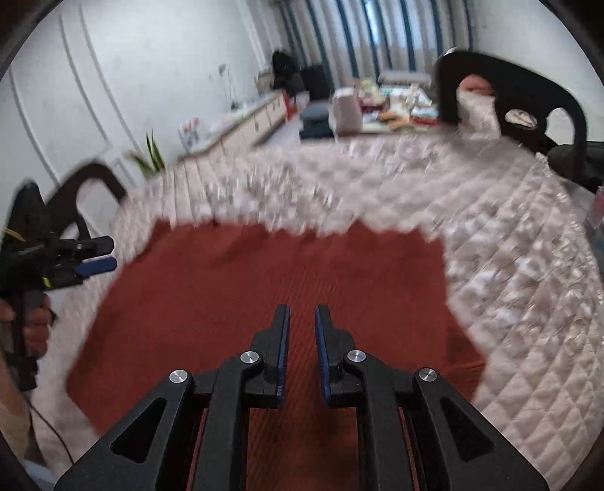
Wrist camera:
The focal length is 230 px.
Question: Is the cabinet at <242, 128> out past 100 centimeters from the camera? Return a boolean.
Answer: true

Question: Is pixel <359, 310> out past 20 centimeters from the camera? Return a boolean.
Answer: false

Question: How far from the camera would you say the garment at <245, 272> is (cm)?
Answer: roughly 20.7 centimeters

Question: depth of pixel <159, 117>
(Unit: cm)
Answer: roughly 131.5 centimeters

Question: What's the camera depth reading for pixel <256, 137> (cm)?
Answer: roughly 201.5 centimeters

Question: Out of pixel <377, 117> and pixel <390, 93>, which is closer in?
Answer: pixel <377, 117>

Question: How far is the cabinet at <242, 128> located from pixel <118, 377> (cm)?
Answer: roughly 206.2 centimeters

